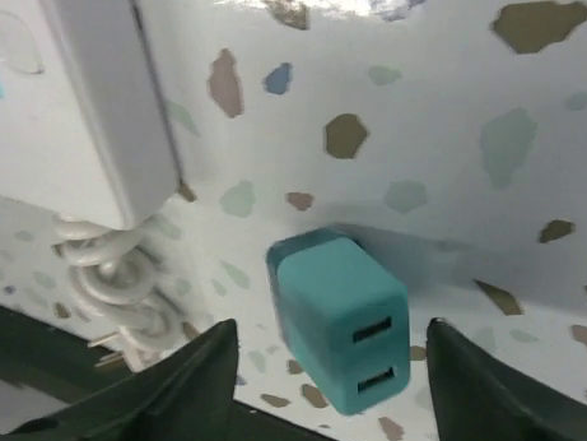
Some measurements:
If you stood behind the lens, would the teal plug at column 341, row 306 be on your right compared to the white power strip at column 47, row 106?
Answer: Yes.
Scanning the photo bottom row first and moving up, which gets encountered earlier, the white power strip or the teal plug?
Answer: The teal plug.
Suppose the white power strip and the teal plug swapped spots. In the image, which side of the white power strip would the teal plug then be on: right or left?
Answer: Left.
